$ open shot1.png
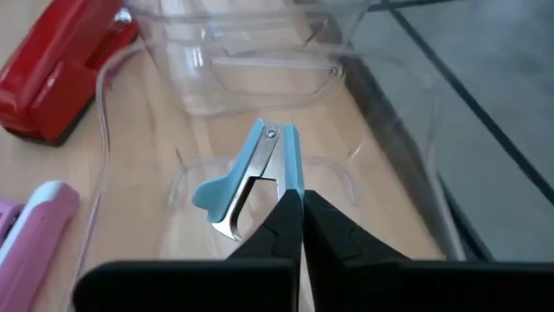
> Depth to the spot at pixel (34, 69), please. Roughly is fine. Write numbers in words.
Twenty centimetres
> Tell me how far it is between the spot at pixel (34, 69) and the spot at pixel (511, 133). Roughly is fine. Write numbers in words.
One hundred seventy-two centimetres
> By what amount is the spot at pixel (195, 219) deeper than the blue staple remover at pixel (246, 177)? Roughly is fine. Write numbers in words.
Eight centimetres
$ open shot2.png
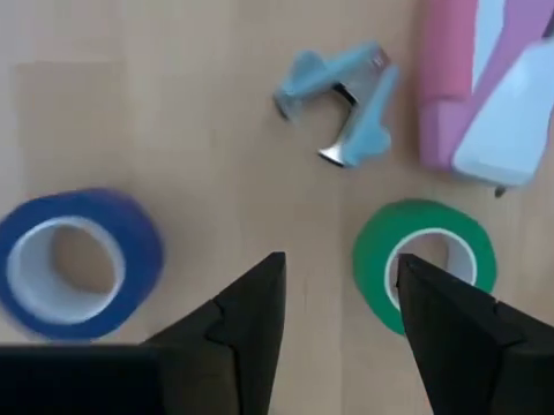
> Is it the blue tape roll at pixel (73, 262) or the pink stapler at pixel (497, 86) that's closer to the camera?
The pink stapler
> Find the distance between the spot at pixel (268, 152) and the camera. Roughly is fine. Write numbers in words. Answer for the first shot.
Thirteen centimetres
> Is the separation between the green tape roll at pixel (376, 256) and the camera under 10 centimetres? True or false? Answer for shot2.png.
False
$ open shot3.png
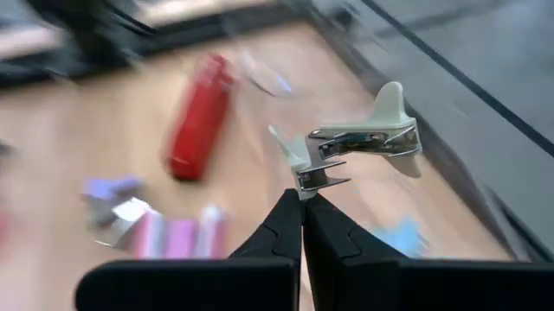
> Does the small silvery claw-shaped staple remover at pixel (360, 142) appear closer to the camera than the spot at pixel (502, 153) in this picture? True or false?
True
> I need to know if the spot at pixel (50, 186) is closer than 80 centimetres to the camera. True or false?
True
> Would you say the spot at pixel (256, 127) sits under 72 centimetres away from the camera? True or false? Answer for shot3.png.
True
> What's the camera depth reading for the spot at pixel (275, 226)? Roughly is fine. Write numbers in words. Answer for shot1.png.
Seven centimetres
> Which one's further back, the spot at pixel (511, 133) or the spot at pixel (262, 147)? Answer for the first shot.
The spot at pixel (511, 133)
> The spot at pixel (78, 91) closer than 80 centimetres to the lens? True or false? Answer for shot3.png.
True
